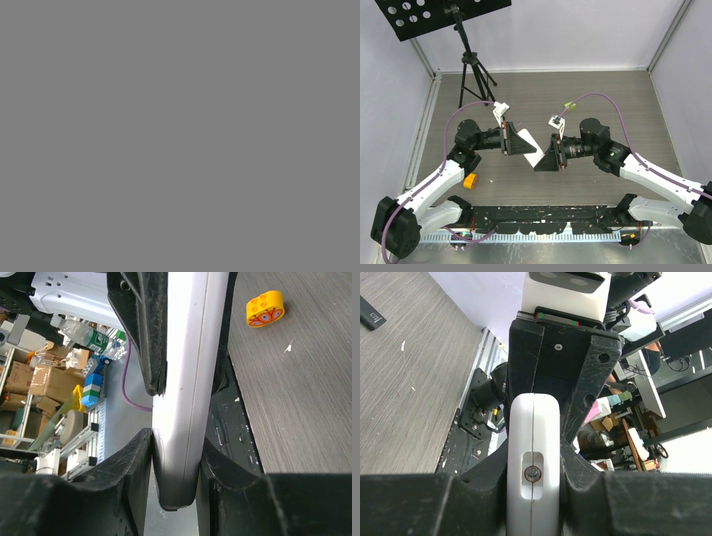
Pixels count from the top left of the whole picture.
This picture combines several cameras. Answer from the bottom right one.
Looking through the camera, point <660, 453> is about 369 cm away.
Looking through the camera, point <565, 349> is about 17 cm away.
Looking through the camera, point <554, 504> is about 7 cm away.
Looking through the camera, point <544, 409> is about 8 cm away.
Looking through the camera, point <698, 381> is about 471 cm away.
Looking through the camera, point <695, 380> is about 453 cm away.
